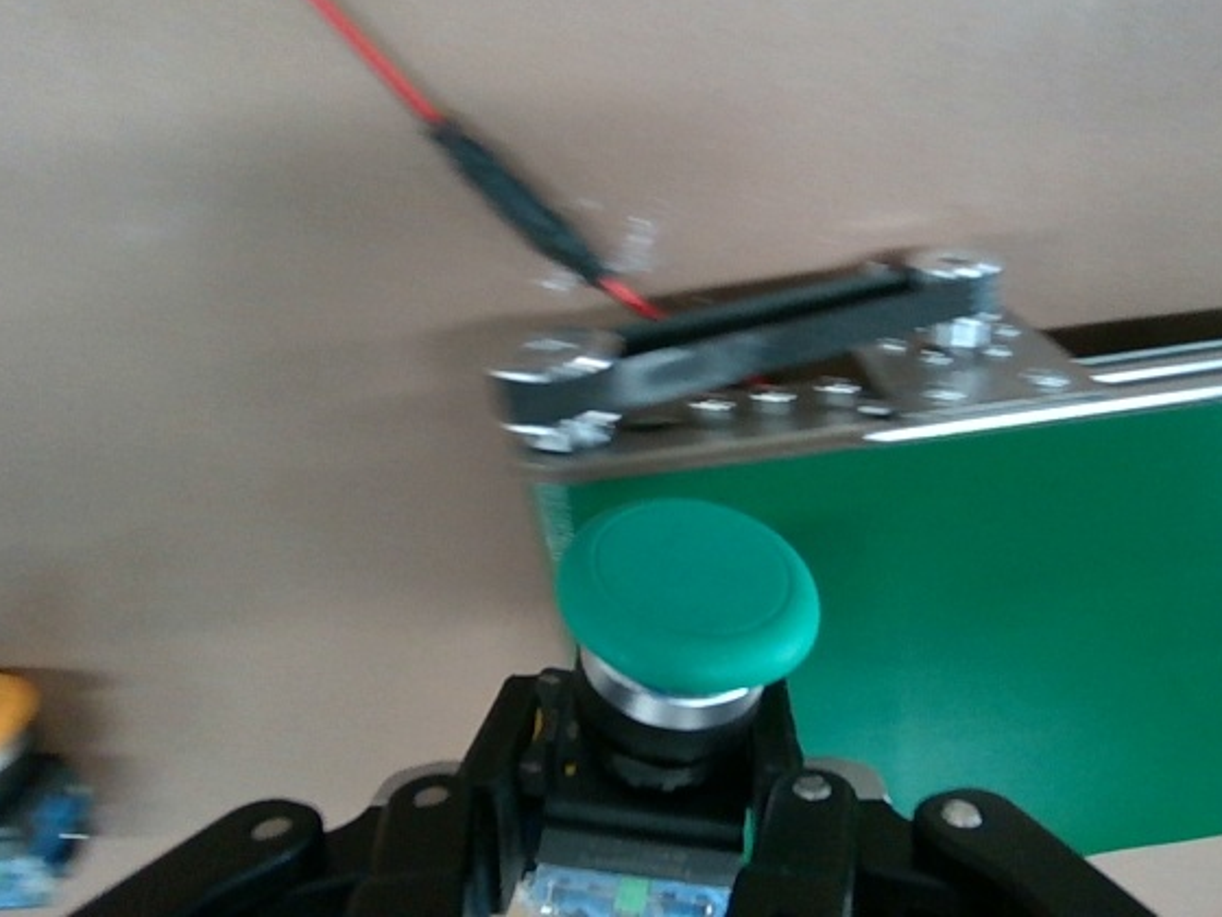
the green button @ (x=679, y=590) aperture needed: 0.039 m.
